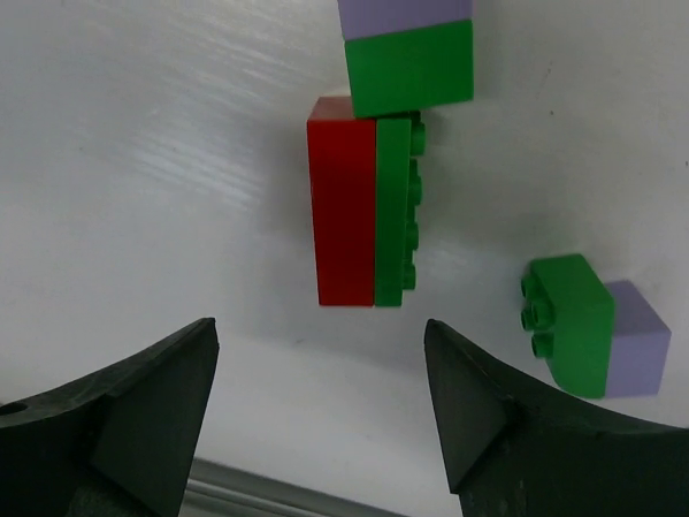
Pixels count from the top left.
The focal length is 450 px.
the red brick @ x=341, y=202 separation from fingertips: 4 cm
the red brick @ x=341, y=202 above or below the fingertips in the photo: above
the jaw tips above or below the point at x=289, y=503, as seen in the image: above
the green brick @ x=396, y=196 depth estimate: 13 cm
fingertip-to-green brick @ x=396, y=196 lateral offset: right: 2 cm
